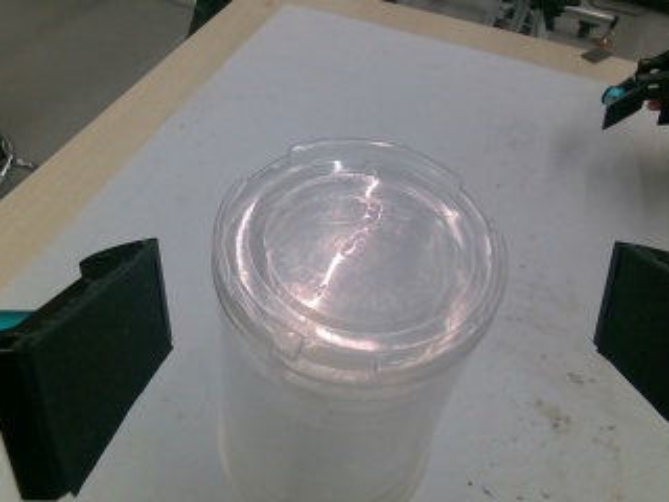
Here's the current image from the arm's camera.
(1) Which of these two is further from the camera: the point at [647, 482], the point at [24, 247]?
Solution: The point at [24, 247].
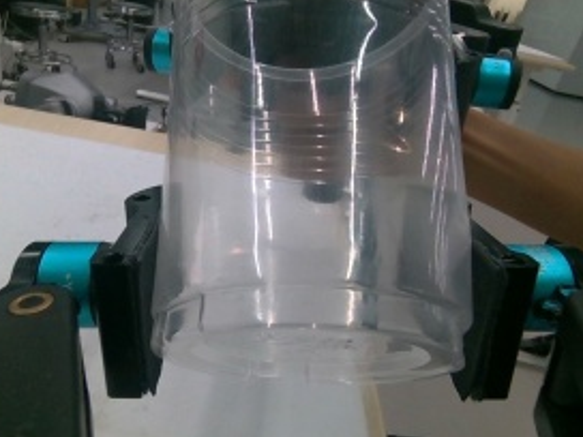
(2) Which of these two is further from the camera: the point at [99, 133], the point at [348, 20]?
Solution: The point at [99, 133].
